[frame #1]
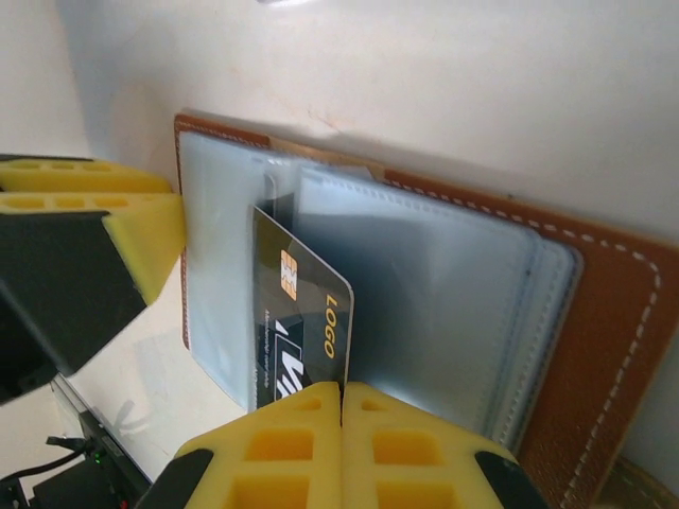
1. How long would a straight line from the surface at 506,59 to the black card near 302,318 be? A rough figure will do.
~7cm.
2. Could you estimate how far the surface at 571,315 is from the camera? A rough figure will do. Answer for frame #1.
~7cm.
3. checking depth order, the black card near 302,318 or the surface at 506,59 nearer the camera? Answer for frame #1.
The surface at 506,59.
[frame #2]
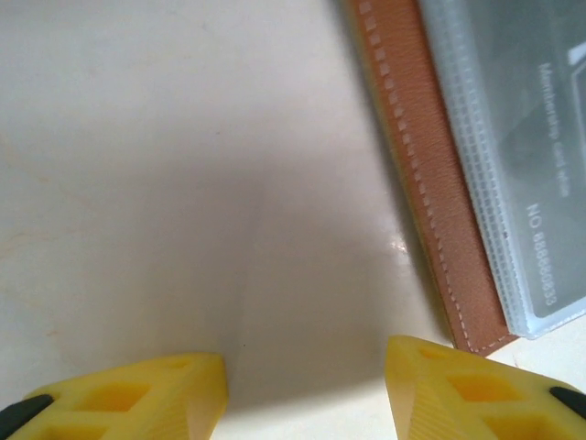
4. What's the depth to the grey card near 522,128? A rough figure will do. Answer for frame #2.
~8cm.
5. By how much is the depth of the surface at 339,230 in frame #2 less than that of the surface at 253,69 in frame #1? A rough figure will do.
4cm.
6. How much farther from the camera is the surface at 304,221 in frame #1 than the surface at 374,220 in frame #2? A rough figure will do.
3cm.
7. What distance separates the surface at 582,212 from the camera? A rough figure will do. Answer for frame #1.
~7cm.
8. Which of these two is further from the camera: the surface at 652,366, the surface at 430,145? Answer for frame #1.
The surface at 430,145.
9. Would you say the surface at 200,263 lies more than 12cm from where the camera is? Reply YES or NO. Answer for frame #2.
NO.
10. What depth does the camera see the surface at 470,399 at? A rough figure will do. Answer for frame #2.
~7cm.
